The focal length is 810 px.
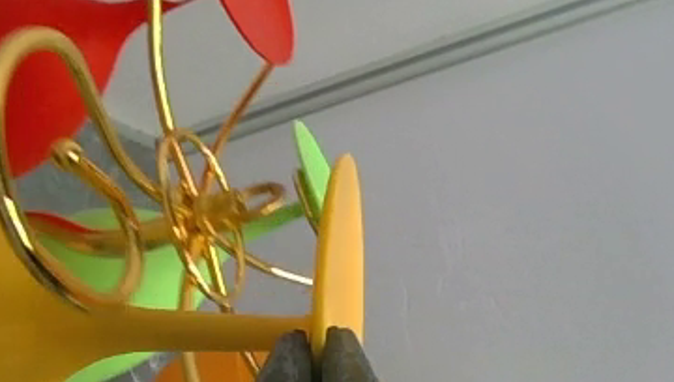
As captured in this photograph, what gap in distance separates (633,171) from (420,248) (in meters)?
0.257

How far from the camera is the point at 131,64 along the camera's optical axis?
0.831m

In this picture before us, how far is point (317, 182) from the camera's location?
1.120ft

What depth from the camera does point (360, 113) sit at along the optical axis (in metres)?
1.014

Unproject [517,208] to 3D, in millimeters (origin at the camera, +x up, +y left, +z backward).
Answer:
(-22, -210, -943)

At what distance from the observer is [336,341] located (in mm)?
127

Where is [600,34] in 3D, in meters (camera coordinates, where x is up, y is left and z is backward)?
(0.180, -0.305, -0.950)

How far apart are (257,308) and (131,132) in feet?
0.869

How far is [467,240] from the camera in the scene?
953 millimetres

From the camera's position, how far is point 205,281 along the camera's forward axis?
0.824 feet

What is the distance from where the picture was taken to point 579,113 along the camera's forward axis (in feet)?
3.090

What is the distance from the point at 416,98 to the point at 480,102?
0.254 feet

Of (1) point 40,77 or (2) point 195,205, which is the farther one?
(1) point 40,77

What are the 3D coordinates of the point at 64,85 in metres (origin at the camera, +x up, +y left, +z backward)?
(0.042, 0.109, -0.324)

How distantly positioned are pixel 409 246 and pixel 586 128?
24.7 centimetres

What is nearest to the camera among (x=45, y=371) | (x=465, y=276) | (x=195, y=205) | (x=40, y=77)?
(x=45, y=371)

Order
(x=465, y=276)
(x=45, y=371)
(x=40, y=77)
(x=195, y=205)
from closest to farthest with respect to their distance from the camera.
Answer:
(x=45, y=371) → (x=195, y=205) → (x=40, y=77) → (x=465, y=276)

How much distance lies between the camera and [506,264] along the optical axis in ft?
3.071

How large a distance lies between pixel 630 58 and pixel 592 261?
237 mm

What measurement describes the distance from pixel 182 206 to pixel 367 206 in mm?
746

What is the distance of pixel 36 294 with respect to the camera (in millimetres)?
141

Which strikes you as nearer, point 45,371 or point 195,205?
point 45,371

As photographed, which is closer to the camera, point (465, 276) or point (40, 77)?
point (40, 77)
